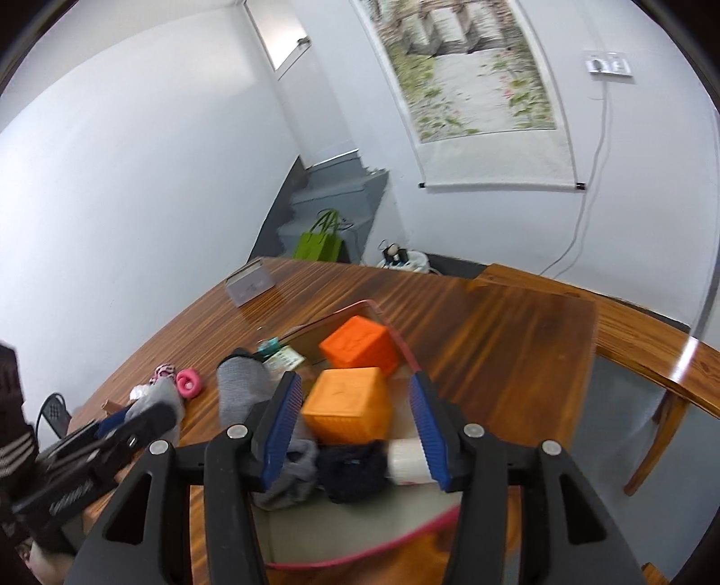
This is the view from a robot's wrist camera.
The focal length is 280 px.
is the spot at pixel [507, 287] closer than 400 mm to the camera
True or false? True
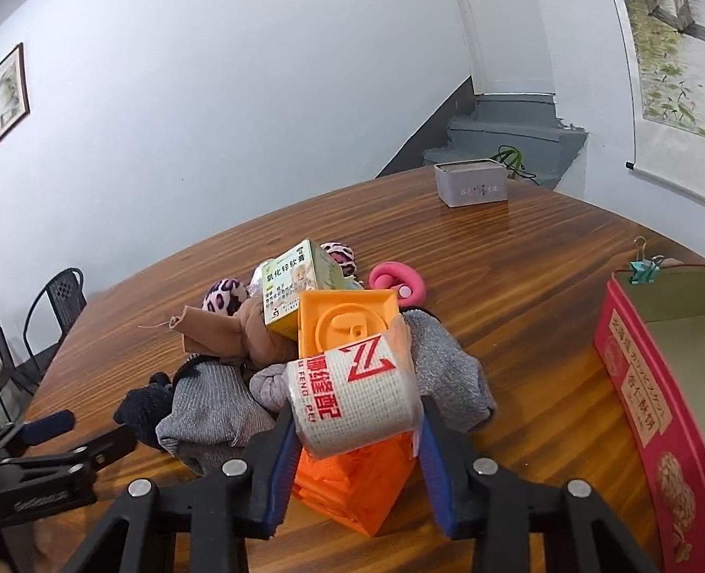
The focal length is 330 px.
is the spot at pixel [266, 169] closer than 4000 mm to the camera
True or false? True
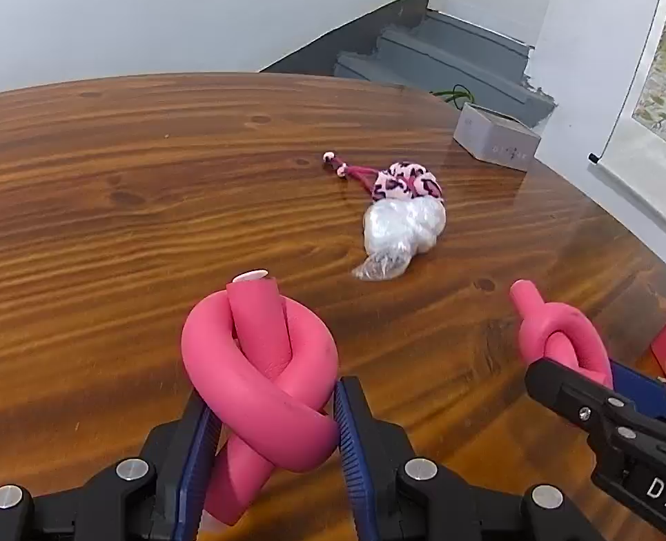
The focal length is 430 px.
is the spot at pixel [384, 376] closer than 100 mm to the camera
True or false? False
